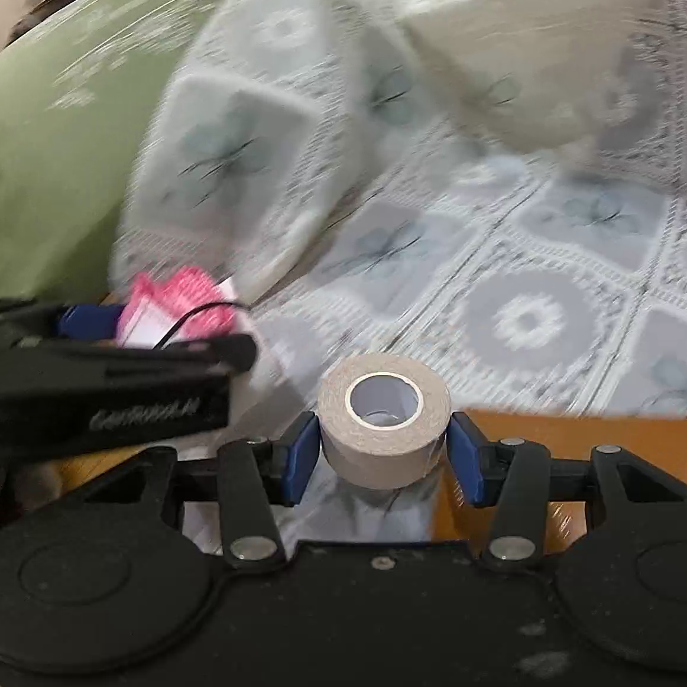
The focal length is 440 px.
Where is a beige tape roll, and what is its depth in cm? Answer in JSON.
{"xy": [382, 405], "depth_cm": 13.5}
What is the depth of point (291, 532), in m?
0.207
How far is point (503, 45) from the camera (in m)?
0.300
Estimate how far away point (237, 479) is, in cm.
7.7
